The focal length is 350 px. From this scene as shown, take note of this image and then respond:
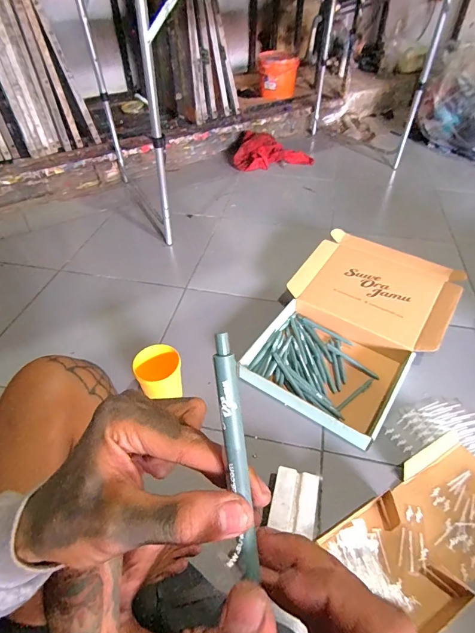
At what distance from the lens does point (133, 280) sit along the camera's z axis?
1.022 metres

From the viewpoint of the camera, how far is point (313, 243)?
1.042 metres

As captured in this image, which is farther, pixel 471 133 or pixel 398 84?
pixel 398 84

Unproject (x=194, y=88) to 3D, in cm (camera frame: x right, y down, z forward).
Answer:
(-17.3, -90.9, 139.2)

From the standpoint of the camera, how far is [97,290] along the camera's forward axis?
0.997 m

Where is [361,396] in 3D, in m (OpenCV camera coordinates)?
(0.262, 0.170, 0.737)

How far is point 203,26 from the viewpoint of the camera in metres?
1.321

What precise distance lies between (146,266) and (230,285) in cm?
27.5

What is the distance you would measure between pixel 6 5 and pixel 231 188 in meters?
0.862

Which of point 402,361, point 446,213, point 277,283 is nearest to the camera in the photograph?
point 402,361

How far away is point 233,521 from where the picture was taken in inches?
6.38

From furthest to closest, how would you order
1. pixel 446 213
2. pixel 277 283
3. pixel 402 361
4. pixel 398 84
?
pixel 398 84 > pixel 446 213 > pixel 277 283 > pixel 402 361

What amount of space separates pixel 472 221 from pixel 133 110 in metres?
1.576

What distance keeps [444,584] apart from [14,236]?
54.98 inches

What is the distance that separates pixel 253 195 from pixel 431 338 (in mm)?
853

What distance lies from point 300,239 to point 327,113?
109.6 centimetres

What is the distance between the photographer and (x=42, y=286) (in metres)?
0.998

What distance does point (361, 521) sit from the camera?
0.577 m

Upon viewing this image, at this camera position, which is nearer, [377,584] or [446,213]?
[377,584]

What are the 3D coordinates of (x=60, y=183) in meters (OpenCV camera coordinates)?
(-0.670, -0.501, 1.317)

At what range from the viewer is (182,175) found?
1475 mm

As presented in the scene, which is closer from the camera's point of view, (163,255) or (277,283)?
(277,283)

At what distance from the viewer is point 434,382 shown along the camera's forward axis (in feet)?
2.515
